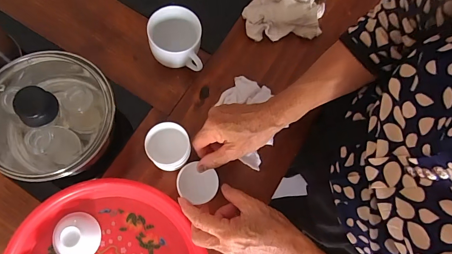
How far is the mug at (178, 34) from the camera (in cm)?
46.7
